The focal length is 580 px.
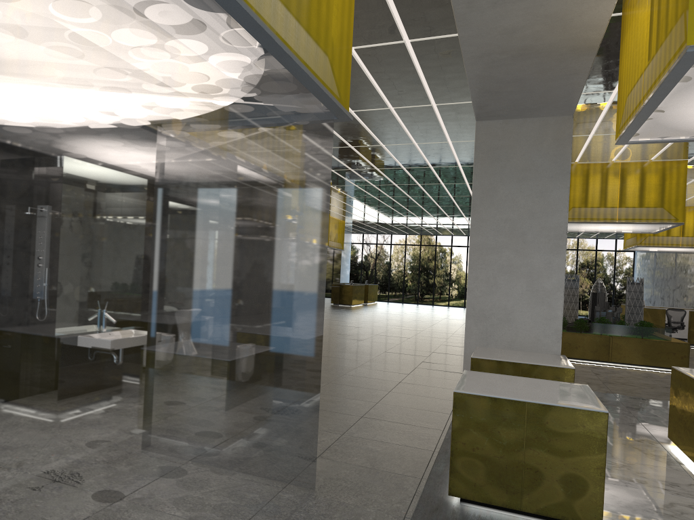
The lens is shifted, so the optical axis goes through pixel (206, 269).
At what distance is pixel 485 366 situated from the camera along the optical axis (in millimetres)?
8328

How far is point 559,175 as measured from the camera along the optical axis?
10.6 m

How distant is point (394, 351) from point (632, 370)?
639cm

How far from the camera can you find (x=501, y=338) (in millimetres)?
10973

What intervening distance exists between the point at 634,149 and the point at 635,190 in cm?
194

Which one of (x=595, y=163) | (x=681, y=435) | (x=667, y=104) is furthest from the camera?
(x=595, y=163)

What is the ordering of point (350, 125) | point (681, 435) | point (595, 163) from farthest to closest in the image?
point (595, 163) → point (350, 125) → point (681, 435)

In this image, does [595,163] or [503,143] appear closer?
[503,143]

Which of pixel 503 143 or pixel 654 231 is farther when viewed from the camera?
pixel 654 231

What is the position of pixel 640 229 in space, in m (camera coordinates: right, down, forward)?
(13.71, -1.23, 18.25)

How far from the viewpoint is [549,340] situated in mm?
10609

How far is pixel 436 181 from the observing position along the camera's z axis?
2157cm

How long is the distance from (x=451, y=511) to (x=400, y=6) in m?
6.29

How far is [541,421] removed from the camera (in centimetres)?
542

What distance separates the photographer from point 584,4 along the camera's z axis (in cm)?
636

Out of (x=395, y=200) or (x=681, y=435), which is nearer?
(x=681, y=435)

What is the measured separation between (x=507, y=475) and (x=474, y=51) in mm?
5481

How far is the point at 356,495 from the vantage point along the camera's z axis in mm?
5896

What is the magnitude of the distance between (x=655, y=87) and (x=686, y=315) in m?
28.4

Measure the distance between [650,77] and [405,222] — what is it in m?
34.0

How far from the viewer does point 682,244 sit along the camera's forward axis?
966 inches

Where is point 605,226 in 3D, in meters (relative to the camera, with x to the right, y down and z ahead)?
(12.30, -1.30, 17.82)

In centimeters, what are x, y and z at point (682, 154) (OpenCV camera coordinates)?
(1264, -303, 1533)
